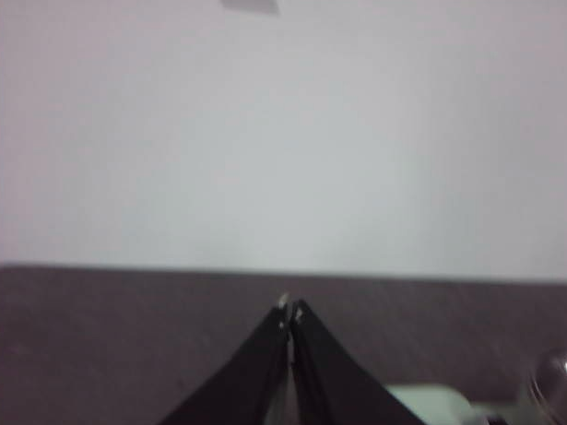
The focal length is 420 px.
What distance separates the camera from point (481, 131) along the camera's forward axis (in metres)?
0.75

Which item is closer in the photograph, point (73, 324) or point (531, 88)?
point (73, 324)

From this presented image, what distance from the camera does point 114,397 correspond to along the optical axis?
1.612ft

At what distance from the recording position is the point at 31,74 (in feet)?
2.10

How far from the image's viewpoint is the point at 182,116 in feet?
2.25

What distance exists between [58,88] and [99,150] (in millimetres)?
106

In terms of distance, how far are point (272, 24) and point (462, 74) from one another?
330mm

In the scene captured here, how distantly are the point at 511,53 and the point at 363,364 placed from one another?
567mm

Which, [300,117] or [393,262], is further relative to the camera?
[393,262]

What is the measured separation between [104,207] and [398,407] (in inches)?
28.76

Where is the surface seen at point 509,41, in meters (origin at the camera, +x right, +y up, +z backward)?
(0.377, 0.285, -0.697)

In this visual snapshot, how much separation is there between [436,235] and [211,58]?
0.53 m

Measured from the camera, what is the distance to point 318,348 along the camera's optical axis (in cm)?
9.0

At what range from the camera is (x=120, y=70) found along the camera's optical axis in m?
0.65

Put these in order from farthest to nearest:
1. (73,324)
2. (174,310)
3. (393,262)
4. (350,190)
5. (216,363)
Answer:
(393,262) > (350,190) > (174,310) > (73,324) > (216,363)

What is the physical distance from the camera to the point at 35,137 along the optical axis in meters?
0.67

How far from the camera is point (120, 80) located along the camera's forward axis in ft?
2.15

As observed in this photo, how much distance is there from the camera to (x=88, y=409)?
472mm

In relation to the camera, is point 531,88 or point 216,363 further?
point 531,88

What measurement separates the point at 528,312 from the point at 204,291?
587 mm

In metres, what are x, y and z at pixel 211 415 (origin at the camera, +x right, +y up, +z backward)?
(-0.012, -0.034, -0.070)

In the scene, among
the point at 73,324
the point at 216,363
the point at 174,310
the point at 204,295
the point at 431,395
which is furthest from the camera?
the point at 204,295

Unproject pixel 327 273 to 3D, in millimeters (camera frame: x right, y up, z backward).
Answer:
(87, -120, -819)
